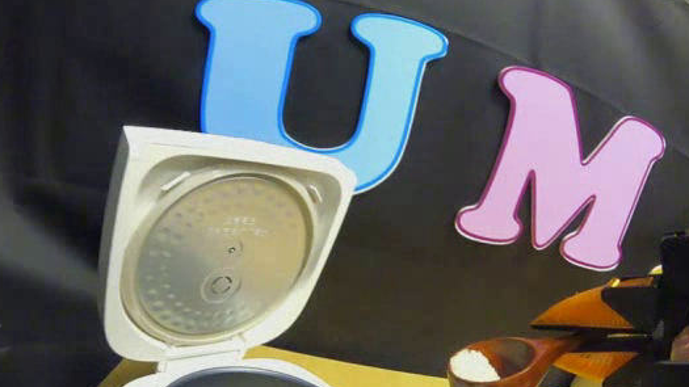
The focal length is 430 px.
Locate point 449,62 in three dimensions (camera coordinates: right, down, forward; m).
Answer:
(0.149, -0.203, 0.539)

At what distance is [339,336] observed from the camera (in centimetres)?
68.2

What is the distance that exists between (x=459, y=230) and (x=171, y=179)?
0.45m

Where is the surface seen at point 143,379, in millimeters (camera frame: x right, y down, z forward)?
(-176, 190, 312)

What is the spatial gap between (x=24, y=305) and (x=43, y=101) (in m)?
0.40

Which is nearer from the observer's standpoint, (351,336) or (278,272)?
(278,272)

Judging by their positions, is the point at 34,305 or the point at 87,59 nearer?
the point at 87,59

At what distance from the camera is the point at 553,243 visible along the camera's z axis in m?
0.63

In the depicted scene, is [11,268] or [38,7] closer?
[38,7]

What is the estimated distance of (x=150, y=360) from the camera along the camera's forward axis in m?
0.33

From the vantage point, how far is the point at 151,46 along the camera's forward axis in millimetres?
497

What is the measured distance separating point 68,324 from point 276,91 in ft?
1.92

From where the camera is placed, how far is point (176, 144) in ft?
0.89

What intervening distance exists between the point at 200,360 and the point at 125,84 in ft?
1.39

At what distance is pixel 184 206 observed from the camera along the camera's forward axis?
11.99 inches

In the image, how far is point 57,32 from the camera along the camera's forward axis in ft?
1.55

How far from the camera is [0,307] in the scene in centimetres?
49.9

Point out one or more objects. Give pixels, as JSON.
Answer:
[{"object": "wooden spoon", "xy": [509, 371]}]
